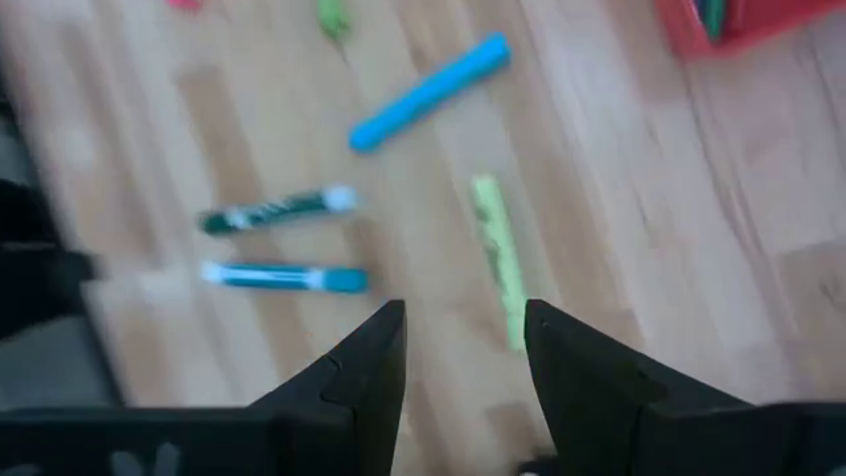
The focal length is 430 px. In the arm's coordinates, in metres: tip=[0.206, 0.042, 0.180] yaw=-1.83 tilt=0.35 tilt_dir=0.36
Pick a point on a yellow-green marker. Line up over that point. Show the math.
Yellow-green marker: pixel (492, 216)
Spot straight below the gripper: (497, 248)
Offset right in the picture ≈ -0.003 m
Offset up in the picture ≈ 0.021 m
Picture right, in the arm's axes = (cos(yaw), sin(yaw)) = (cos(-1.83), sin(-1.83)) = (-0.256, -0.967)
Picture up, in the arm's axes = (-sin(yaw), cos(yaw)) = (0.967, -0.256)
Move = offset right × picture right + offset up × picture up = -0.003 × (-0.256, -0.967) + 0.021 × (0.967, -0.256) = (0.021, -0.002) m
New position = tip + move = (0.206, 0.042) + (0.021, -0.002) = (0.227, 0.040) m
Length of the move = √(0.021² + (-0.002)²) = 0.021 m
Lined up before moving (within 0.02 m)? 0.021 ≥ 0.02, so no
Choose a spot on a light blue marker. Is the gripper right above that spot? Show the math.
Light blue marker: pixel (489, 57)
Spot straight below the gripper: (497, 248)
Offset right in the picture ≈ -0.006 m
Offset up in the picture ≈ 0.120 m
Picture right, in the arm's axes = (cos(yaw), sin(yaw)) = (cos(-1.83), sin(-1.83)) = (-0.256, -0.967)
Picture up, in the arm's axes = (-sin(yaw), cos(yaw)) = (0.967, -0.256)
Move = offset right × picture right + offset up × picture up = -0.006 × (-0.256, -0.967) + 0.120 × (0.967, -0.256) = (0.118, -0.025) m
New position = tip + move = (0.206, 0.042) + (0.118, -0.025) = (0.324, 0.017) m
Length of the move = √(0.118² + (-0.025)²) = 0.121 m
Lined up (within 0.02 m)? 0.121 ≥ 0.02, so no
